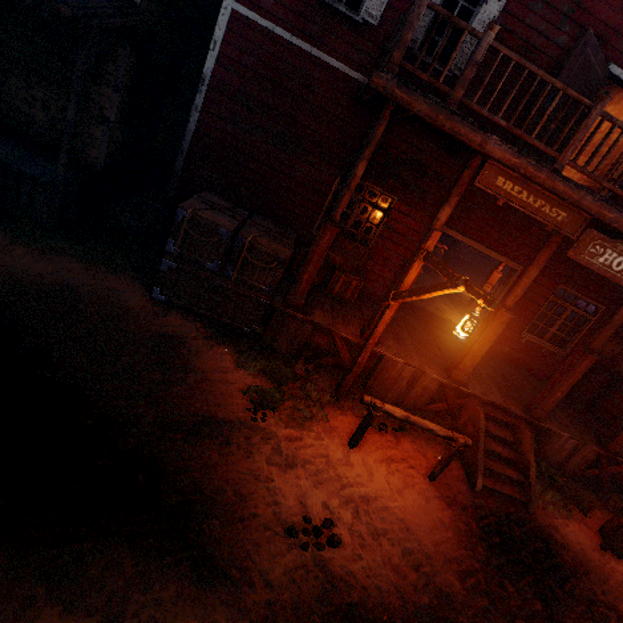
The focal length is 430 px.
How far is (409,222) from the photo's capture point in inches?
397

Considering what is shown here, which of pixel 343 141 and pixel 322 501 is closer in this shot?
pixel 322 501

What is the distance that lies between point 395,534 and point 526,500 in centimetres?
339

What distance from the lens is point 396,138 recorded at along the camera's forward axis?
9454 millimetres

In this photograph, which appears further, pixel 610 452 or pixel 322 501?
pixel 610 452

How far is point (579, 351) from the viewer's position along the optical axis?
8.29 metres

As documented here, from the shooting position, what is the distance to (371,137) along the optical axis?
6.91 meters

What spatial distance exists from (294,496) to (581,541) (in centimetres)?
572

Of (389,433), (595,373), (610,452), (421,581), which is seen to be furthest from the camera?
(595,373)

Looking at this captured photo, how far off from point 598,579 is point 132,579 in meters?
7.15

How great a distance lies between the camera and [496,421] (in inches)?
352

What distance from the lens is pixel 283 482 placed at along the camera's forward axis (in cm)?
533

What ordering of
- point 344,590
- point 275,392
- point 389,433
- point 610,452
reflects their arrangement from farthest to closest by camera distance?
point 610,452 > point 389,433 > point 275,392 > point 344,590

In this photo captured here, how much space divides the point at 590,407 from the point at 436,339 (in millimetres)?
4620

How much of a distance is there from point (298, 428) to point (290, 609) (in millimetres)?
2777

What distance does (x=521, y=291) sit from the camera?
777 cm

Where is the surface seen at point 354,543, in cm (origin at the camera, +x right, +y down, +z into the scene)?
(52, 285, 495)

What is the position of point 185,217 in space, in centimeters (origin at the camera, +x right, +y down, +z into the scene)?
(-216, -159, 749)

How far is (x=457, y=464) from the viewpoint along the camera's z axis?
25.0 ft

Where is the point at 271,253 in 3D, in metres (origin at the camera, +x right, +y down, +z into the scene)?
(-0.71, -1.02, 7.79)

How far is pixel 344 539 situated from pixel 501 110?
20.5ft

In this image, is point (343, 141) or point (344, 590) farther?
point (343, 141)

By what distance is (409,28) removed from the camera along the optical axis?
19.8 ft
